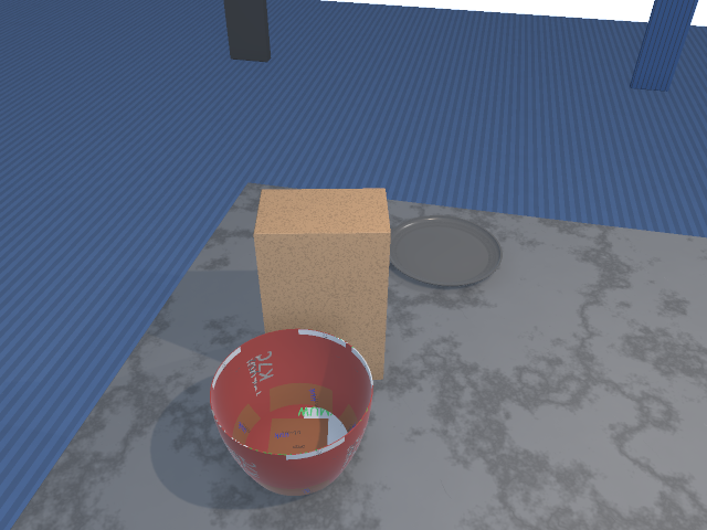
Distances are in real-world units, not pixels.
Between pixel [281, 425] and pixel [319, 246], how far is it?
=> 22 centimeters
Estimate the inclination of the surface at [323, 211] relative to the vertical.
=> 90 degrees
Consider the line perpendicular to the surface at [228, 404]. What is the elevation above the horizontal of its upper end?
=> 12 degrees
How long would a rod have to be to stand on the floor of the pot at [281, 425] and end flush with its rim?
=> 10 centimeters
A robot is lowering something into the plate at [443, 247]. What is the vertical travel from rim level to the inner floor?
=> 1 centimeter
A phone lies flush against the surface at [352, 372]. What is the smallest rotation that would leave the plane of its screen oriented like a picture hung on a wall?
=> 9 degrees
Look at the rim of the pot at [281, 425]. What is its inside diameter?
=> 16 centimeters
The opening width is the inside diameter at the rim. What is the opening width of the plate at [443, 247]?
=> 18 centimeters
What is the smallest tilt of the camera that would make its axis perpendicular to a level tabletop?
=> 52 degrees
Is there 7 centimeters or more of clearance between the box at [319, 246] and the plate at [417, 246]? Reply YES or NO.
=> YES
